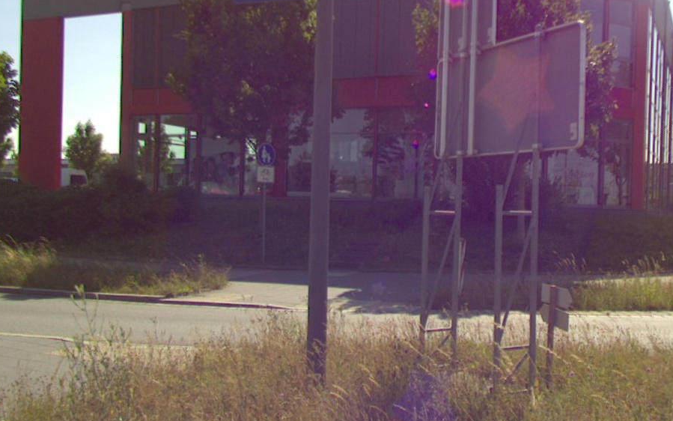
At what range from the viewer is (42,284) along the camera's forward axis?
14909mm

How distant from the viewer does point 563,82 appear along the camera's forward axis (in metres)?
5.45

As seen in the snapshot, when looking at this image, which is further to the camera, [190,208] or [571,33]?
[190,208]

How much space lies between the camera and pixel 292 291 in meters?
15.0

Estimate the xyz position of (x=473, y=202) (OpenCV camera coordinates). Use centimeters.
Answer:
(436, -25, 2342)

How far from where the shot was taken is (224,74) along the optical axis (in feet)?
68.9

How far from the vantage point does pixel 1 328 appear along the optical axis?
33.4ft

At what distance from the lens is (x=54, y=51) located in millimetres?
35614

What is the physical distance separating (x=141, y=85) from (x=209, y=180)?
516 cm

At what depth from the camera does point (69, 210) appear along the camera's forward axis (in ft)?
79.0

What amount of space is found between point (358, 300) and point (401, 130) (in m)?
18.6

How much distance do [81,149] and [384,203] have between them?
38.4 metres

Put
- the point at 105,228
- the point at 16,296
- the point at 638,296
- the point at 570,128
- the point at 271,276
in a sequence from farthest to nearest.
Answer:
1. the point at 105,228
2. the point at 271,276
3. the point at 16,296
4. the point at 638,296
5. the point at 570,128

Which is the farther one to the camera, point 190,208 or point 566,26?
point 190,208

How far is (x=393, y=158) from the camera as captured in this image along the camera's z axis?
103 ft

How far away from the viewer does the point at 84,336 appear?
31.0 ft

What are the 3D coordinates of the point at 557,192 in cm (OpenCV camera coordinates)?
(681, -55, 2257)

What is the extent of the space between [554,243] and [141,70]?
66.7 feet

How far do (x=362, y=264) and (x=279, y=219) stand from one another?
23.4ft

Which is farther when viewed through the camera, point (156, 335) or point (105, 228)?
point (105, 228)

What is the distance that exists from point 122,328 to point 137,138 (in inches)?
950

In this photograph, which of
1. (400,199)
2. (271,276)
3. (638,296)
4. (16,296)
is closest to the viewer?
(638,296)

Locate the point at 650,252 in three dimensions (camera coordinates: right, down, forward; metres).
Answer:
(8.63, 1.10, 20.00)
